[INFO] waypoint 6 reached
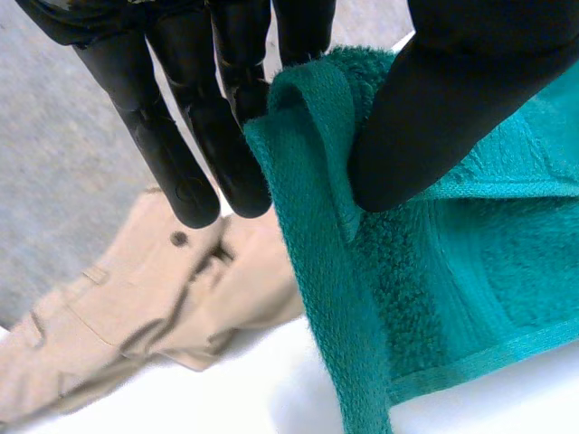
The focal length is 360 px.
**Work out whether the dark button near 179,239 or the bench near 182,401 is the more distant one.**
dark button

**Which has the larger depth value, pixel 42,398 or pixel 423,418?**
pixel 42,398

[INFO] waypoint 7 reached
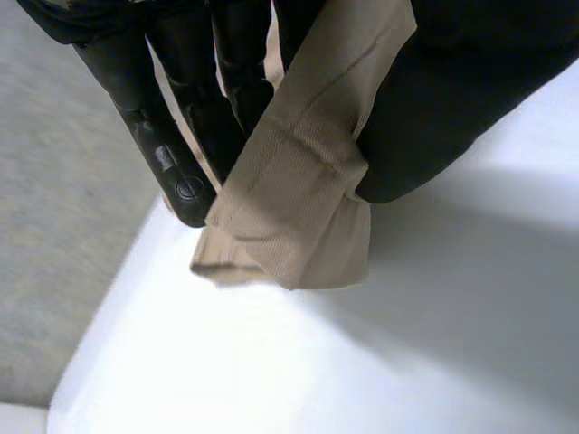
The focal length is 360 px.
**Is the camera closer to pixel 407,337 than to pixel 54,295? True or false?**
true

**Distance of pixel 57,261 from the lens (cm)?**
58.1

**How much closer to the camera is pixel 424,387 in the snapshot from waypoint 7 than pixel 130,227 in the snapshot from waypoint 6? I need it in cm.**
27.9

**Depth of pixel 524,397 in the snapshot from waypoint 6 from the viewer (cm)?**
19.1

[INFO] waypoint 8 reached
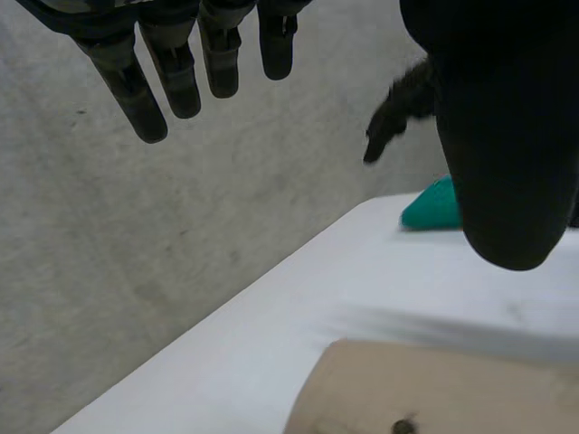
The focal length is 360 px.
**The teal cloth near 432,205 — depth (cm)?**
62.5

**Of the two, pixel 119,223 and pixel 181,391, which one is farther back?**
pixel 119,223

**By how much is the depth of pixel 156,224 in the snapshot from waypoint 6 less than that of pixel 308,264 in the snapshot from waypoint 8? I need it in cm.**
33.9

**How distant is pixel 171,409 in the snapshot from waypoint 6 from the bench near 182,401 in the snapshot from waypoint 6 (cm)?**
1.2

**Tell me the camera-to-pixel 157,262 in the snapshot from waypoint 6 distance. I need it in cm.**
35.3

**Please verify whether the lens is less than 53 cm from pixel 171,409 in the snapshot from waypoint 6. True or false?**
true

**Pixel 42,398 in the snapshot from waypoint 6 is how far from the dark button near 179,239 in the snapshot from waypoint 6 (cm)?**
20.1

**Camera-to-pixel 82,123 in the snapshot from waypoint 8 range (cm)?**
57.9

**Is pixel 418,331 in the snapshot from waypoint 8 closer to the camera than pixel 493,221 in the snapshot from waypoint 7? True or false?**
false

